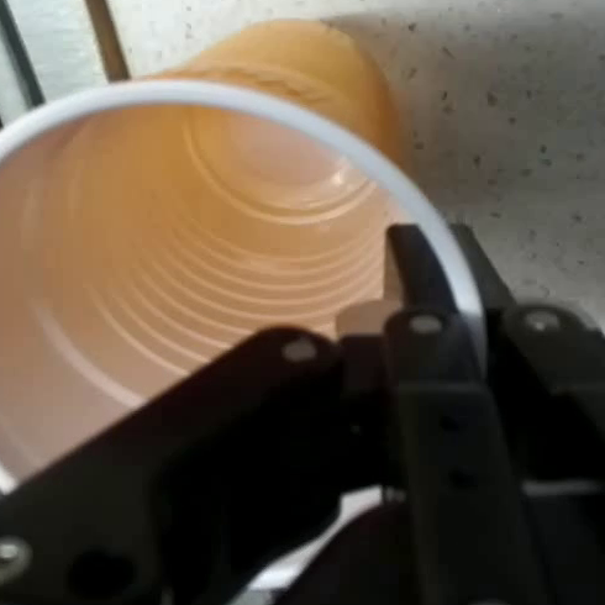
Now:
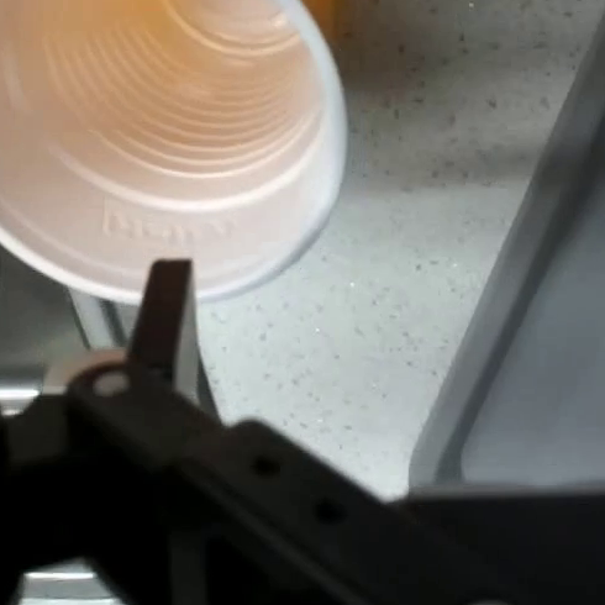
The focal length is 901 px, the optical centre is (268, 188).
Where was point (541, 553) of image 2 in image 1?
on the gripper
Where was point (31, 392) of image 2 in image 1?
hidden
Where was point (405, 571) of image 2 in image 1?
on the gripper
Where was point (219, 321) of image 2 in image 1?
hidden
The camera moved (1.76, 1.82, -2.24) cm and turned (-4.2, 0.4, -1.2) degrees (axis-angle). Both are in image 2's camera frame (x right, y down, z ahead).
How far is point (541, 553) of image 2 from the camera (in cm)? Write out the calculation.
Match in image 1: it moves with the camera, so can't triangulate
Depth ≈ 8.6 cm
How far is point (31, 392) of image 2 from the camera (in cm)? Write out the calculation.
Match in image 1: hidden, so can't triangulate
Depth ≈ 55.2 cm
